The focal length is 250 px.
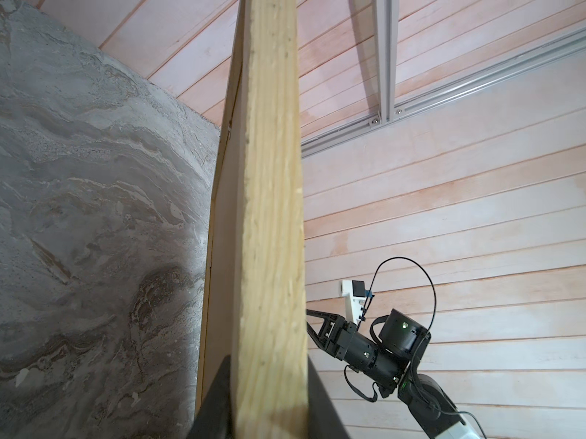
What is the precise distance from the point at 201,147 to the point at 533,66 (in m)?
0.761

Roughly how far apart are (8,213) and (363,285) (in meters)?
0.523

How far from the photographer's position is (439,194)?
702mm

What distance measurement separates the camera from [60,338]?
209mm

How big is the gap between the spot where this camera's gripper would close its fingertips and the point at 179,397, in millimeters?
317

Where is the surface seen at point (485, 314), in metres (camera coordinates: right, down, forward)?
(0.469, 0.221, 0.662)

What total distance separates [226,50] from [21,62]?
26.6 cm

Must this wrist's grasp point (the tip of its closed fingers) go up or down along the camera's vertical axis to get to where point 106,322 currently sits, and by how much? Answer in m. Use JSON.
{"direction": "down", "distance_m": 0.054}

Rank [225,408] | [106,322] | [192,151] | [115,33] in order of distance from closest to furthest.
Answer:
[225,408] → [106,322] → [115,33] → [192,151]

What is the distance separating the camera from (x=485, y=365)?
656mm

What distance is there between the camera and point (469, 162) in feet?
2.235

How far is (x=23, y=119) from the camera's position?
0.735ft

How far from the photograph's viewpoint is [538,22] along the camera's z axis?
55.4 cm

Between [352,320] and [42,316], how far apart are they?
0.457 meters

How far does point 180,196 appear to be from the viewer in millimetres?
406

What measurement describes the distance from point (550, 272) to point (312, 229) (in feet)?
1.831

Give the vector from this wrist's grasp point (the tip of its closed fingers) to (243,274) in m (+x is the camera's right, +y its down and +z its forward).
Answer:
(-0.001, -0.040, -0.029)

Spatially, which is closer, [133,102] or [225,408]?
[225,408]

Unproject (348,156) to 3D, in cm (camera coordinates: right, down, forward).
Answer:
(16.2, -17.9, 78.4)

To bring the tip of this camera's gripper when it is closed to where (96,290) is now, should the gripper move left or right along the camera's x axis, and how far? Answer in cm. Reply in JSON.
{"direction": "left", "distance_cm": 20.7}

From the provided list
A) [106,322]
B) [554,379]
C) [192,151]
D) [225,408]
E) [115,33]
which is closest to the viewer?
[225,408]

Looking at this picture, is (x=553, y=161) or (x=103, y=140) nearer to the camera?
(x=103, y=140)

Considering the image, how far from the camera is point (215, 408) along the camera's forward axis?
6.4 cm

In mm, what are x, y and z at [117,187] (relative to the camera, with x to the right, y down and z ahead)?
(-232, -39, 301)

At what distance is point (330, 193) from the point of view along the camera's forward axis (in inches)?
31.52

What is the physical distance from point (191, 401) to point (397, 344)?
1.165 feet

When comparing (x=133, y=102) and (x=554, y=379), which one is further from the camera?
(x=554, y=379)
